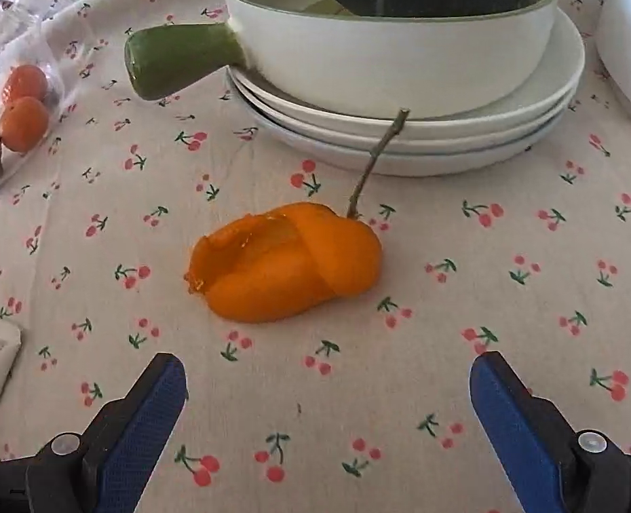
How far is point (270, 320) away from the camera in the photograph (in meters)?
0.15

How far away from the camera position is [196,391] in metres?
0.14

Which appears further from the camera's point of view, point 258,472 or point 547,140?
point 547,140

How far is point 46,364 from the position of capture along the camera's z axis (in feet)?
0.50

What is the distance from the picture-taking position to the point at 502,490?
11.0 cm

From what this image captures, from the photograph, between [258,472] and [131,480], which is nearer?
[131,480]

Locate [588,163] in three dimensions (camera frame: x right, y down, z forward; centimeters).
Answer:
(13.3, -4.5, 16.9)

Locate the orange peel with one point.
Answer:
(285, 264)

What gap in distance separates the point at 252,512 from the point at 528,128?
0.17 metres

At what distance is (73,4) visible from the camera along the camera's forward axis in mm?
245

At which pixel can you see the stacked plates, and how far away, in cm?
(414, 136), 13.3 cm

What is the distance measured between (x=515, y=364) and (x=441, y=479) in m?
0.05

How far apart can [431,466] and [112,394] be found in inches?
4.74

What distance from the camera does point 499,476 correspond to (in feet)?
0.37

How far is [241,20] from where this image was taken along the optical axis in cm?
13.6

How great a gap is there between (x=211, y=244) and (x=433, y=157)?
0.280 feet

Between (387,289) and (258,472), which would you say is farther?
(387,289)

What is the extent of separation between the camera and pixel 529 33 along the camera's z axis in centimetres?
11.7

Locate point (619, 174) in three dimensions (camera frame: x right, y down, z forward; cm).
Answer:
(15.0, -4.0, 16.5)
